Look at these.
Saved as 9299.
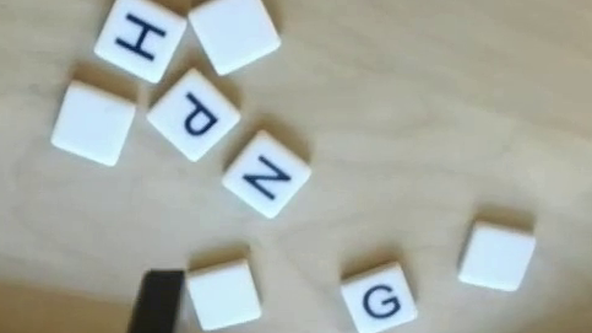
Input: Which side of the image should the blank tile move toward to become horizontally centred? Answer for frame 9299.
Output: right
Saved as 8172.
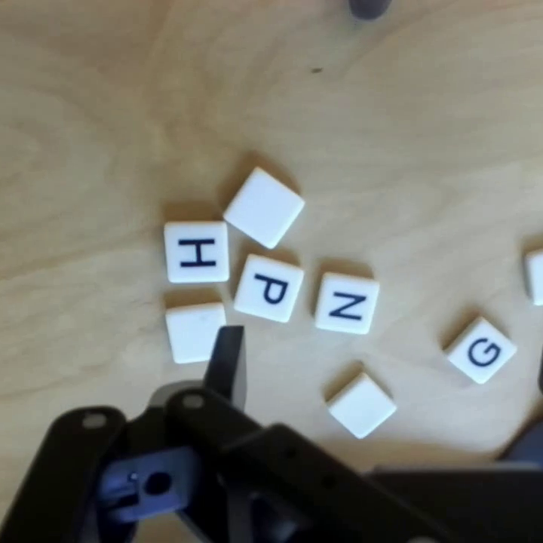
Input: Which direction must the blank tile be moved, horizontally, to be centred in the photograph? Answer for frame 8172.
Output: left
